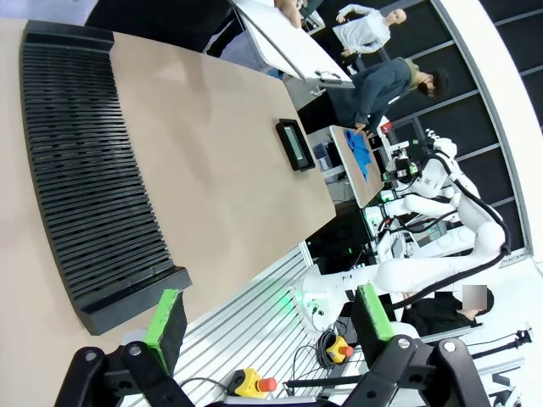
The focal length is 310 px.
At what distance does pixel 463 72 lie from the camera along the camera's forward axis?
3621 mm

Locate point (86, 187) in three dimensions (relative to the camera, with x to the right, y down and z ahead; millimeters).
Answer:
(-259, -28, 376)

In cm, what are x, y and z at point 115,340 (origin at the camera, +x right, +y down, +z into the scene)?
(-21.3, 18.1, 35.7)

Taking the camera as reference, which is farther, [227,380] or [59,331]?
[227,380]

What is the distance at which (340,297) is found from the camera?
3.382 feet

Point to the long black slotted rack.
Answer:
(85, 178)

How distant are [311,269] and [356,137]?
5.647ft

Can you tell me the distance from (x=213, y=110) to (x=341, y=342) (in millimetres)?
932

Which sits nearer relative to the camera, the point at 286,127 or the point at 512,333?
the point at 286,127

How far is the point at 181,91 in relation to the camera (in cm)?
64.8

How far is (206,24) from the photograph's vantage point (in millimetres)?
681

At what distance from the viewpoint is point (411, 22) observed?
146.53 inches

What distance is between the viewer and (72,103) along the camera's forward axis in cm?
38.3

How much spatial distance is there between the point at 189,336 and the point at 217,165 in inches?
15.48

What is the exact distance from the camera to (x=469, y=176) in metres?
4.005

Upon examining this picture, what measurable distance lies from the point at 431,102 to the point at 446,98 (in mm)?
252

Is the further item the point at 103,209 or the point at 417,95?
the point at 417,95

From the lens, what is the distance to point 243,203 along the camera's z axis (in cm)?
71.5
